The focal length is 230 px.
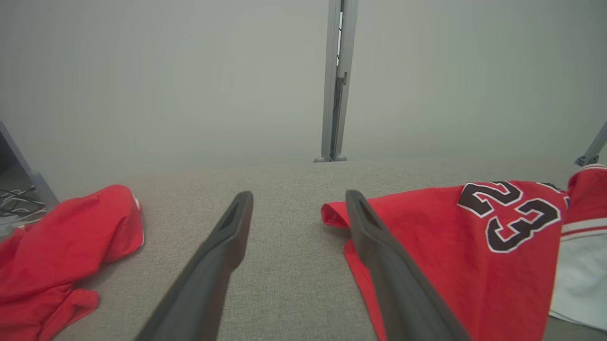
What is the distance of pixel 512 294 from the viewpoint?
198mm

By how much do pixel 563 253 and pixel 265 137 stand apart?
686mm

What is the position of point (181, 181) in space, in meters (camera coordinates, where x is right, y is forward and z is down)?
(-0.230, 0.438, 0.000)

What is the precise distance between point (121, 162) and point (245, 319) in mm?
787

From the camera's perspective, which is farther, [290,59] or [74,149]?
[74,149]

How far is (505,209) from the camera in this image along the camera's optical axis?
25.6cm

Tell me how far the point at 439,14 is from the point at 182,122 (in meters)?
0.783

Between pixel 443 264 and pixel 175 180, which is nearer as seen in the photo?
pixel 443 264

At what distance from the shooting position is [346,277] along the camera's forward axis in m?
0.249

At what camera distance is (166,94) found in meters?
0.650

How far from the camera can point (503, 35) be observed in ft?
2.077

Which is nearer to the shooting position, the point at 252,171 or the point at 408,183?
the point at 408,183

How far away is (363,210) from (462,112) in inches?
34.05

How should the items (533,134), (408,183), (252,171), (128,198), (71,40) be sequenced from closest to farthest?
(128,198) < (408,183) < (252,171) < (71,40) < (533,134)

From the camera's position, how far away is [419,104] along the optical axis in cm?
73.2

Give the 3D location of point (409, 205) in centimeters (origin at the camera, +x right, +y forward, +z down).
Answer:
(12.5, 27.3, 2.8)

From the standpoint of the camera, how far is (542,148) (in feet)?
2.778

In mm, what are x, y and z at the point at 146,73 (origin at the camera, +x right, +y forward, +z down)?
(-427, 617, -293)

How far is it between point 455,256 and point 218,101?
671 mm

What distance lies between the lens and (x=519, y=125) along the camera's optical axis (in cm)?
79.0

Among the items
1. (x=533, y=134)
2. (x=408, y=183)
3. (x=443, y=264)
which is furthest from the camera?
(x=533, y=134)

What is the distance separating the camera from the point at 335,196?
0.374m

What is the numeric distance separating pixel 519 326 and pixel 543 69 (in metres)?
0.903
